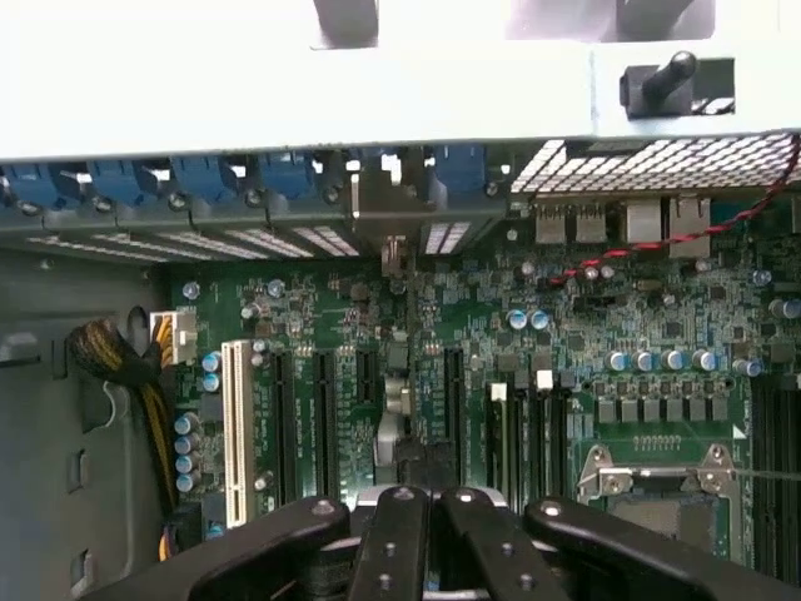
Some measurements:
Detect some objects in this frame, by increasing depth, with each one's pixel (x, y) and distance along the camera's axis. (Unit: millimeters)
- blue plastic clip: [461, 168], 115 mm
- blue plastic clip: [288, 174], 115 mm
- blue plastic clip: [212, 179], 117 mm
- blue plastic clip: [129, 183], 117 mm
- blue plastic clip: [44, 185], 117 mm
- silver capacitor: [704, 359], 222 mm
- silver capacitor: [672, 359], 222 mm
- silver capacitor: [642, 361], 223 mm
- black memory slot: [558, 398], 223 mm
- silver capacitor: [615, 361], 224 mm
- white expansion slot: [237, 374], 226 mm
- silver capacitor: [791, 308], 226 mm
- black memory slot: [367, 361], 228 mm
- black memory slot: [454, 385], 229 mm
- green motherboard: [623, 387], 230 mm
- black memory slot: [282, 364], 231 mm
- silver capacitor: [184, 482], 232 mm
- black memory slot: [327, 476], 234 mm

